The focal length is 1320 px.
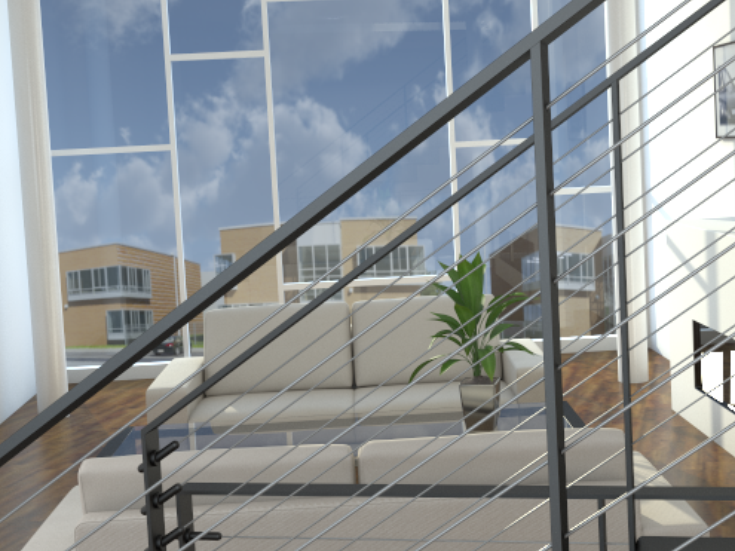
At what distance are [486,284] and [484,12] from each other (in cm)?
153

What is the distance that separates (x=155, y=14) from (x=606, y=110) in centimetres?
258

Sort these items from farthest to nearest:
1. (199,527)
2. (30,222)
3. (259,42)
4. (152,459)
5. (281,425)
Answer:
(259,42), (30,222), (281,425), (199,527), (152,459)

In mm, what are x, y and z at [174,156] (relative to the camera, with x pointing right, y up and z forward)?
(-1069, 660, 7327)

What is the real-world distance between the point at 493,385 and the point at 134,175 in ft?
11.8

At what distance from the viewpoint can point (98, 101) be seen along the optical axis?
7312 millimetres

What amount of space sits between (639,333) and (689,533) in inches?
139

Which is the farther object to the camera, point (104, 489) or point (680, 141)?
point (680, 141)

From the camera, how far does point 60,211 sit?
7363 millimetres

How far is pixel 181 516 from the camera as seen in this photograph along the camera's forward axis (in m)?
2.17

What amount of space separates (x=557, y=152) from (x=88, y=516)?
4.90m

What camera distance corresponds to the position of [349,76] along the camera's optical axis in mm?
7341

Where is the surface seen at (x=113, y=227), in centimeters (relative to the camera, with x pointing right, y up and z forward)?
(-141, 27, 738)

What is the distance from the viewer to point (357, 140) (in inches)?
291

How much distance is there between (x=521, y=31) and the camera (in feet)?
24.1

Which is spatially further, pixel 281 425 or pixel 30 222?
pixel 30 222

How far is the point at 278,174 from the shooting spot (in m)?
7.38

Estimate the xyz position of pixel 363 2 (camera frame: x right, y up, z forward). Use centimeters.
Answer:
(-2, 152, 730)

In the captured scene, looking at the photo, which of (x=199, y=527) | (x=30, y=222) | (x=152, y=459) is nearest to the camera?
(x=152, y=459)

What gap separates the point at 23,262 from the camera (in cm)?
700

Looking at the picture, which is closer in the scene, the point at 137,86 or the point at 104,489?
the point at 104,489

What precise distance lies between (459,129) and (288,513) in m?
4.67

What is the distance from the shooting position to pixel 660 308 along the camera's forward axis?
23.6ft
